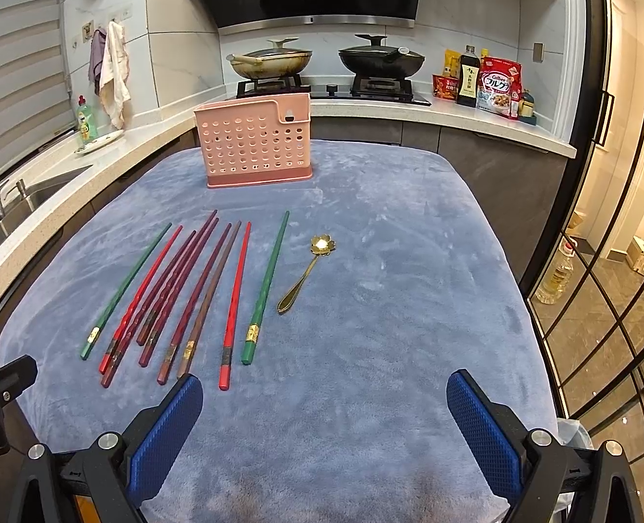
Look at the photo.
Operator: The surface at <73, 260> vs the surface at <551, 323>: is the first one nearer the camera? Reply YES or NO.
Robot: YES
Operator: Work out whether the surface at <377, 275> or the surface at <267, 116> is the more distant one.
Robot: The surface at <267, 116>, I'd say.
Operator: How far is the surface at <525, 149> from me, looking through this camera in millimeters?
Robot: It's 791 millimeters away.
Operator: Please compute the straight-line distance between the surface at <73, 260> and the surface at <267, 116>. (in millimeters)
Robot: Close to 380 millimeters.
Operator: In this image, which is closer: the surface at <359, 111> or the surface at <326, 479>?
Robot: Going with the surface at <326, 479>.
